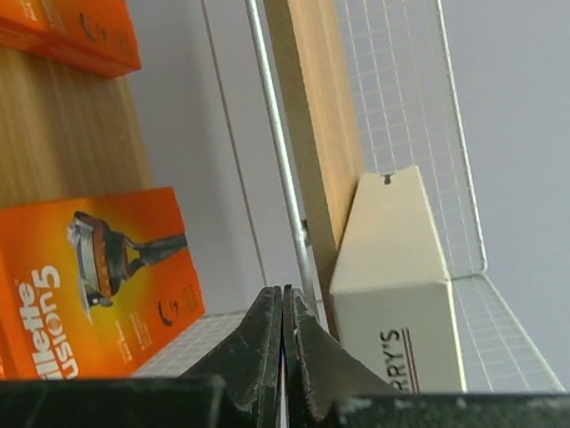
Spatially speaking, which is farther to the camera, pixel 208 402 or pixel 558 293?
pixel 558 293

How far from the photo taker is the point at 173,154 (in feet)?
1.458

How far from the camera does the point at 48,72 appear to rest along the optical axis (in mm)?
292

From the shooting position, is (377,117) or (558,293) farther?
(558,293)

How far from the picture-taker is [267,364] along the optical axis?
8.6cm

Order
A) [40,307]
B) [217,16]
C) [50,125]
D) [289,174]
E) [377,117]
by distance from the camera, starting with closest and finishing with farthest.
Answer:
[289,174] < [40,307] < [50,125] < [377,117] < [217,16]

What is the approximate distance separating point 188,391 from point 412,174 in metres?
0.232

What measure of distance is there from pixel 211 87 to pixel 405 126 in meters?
0.183

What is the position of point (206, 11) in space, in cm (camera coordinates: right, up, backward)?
(-6.7, 17.1, -42.4)

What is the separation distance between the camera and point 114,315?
0.871ft

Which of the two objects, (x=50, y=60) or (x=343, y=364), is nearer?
(x=343, y=364)

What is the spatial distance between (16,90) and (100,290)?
116 millimetres

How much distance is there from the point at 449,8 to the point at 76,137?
29.8cm

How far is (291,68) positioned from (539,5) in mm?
314

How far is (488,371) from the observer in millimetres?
197

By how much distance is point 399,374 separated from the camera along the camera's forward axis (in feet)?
0.426

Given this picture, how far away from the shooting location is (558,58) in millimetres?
384

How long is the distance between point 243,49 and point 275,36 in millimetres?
281

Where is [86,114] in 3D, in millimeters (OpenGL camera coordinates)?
(-129, 64, -321)

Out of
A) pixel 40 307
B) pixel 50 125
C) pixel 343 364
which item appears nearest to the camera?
pixel 343 364

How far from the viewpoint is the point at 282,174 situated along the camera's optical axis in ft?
0.551

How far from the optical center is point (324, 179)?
171mm

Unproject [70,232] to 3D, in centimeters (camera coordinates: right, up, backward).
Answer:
(-10.8, -1.0, -24.7)
